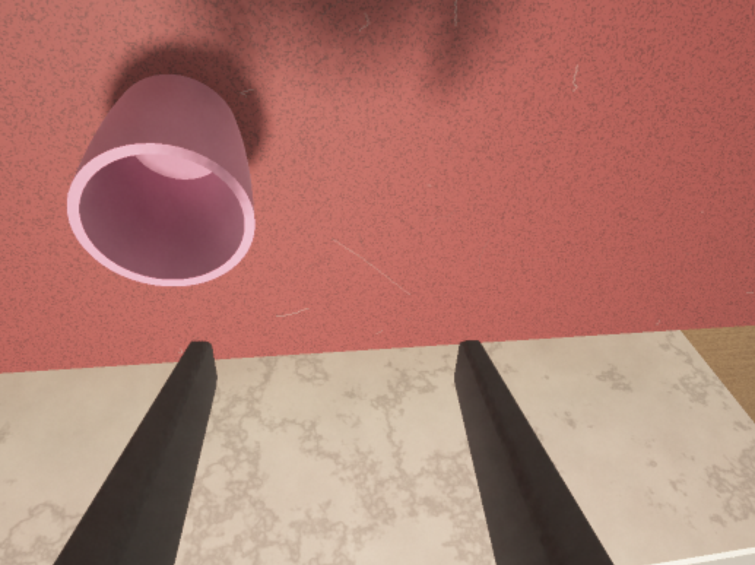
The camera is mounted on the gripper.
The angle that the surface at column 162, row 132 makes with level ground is 89°.
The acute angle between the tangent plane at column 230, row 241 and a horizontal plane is 89°.
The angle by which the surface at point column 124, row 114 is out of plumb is 4°.
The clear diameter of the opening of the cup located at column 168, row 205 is 6 cm.
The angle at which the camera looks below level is 44°.
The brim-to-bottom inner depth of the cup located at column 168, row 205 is 7 cm.
